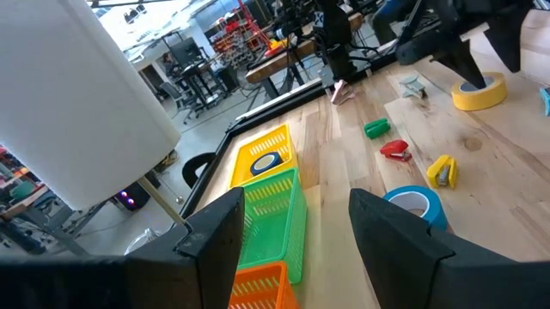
Input: Could you figure out which of the red stapler at pixel 395,152 and the yellow stapler at pixel 441,170 is farther away?
Output: Between the red stapler at pixel 395,152 and the yellow stapler at pixel 441,170, the more distant from the lens is the red stapler.
Input: For the log: distance between the surface at 91,240 and the yellow stapler at pixel 441,170?
Output: A straight line from the surface at 91,240 to the yellow stapler at pixel 441,170 would be 384.9 cm long.
Input: Order the surface at 91,240 and the surface at 500,78 by distance to the camera: which is closest?
Output: Between the surface at 91,240 and the surface at 500,78, the one closer to the camera is the surface at 500,78.
